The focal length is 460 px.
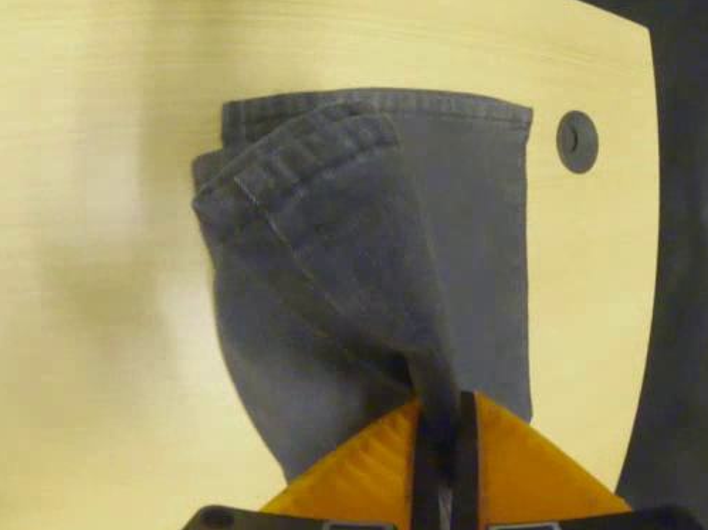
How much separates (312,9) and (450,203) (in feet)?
0.570

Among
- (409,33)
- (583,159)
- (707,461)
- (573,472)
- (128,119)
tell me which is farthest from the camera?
(707,461)

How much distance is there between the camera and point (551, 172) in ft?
1.136

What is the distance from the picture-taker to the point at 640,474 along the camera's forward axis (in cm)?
65.1

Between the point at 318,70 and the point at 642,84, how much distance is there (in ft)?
1.251

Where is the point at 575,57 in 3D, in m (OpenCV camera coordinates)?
(0.199, -0.216, 0.340)

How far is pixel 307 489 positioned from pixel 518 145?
30.9 cm

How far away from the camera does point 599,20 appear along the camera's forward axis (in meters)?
0.347

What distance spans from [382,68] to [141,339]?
0.244m

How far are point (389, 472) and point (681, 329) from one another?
69.3 cm

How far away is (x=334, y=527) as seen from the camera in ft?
0.241

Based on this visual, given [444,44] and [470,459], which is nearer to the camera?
[470,459]

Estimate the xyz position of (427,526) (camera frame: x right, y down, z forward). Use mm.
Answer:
(11, 60, 77)

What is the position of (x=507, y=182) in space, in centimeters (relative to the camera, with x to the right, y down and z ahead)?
(11.4, -7.0, 32.0)

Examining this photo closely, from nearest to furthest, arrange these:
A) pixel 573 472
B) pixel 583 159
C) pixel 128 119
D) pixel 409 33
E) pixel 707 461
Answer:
pixel 573 472 < pixel 128 119 < pixel 409 33 < pixel 583 159 < pixel 707 461

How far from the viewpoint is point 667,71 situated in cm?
54.7

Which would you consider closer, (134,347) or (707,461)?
(134,347)

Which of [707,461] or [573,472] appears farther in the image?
[707,461]

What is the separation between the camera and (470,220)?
31.3 cm

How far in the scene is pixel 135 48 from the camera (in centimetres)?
21.0

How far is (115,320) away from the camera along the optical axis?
0.240 meters

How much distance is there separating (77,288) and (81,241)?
3.0 centimetres

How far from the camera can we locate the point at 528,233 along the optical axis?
0.356 meters
